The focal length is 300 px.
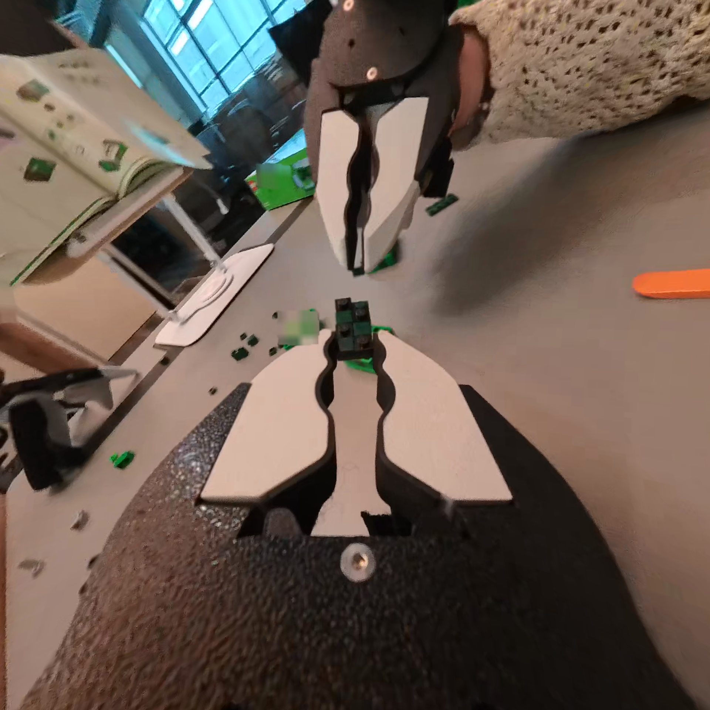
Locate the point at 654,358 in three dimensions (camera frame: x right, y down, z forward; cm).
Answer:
(13.8, 0.2, 13.8)

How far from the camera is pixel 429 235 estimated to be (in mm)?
297

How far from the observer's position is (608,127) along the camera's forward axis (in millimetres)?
249

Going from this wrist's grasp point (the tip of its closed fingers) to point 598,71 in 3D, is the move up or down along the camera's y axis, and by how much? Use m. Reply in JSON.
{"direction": "up", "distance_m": 0.189}

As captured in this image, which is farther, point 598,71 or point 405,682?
point 598,71

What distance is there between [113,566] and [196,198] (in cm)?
348.4

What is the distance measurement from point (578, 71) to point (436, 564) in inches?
12.43

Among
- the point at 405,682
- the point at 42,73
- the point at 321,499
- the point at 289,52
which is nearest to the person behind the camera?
the point at 405,682

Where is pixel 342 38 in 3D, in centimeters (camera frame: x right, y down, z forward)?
(-0.7, -18.0, 16.9)

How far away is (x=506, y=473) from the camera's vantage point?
2.69 inches

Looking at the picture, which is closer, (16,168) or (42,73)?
(16,168)

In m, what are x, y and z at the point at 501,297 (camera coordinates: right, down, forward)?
(0.101, -0.039, 0.204)

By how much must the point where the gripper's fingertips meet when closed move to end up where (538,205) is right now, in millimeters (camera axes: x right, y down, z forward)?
(150, -114, 100)

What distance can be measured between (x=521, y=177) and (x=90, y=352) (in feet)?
12.917

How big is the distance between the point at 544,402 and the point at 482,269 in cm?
12.1

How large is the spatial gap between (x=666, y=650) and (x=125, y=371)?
0.568 m

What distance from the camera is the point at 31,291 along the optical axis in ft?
8.819

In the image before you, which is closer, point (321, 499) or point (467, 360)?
point (321, 499)

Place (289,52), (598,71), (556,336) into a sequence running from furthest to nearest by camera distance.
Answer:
(289,52) → (598,71) → (556,336)

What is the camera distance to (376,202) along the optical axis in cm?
17.3

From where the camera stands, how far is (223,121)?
3281 millimetres

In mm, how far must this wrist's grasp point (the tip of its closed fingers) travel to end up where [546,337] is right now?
112

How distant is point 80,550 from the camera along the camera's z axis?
261 millimetres

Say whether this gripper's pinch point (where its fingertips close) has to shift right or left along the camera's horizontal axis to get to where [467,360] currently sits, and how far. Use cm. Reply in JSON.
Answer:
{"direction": "right", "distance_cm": 7.0}

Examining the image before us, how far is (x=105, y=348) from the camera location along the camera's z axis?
3146 mm

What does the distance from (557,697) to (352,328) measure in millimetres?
113

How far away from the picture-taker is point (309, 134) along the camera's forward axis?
0.186 metres
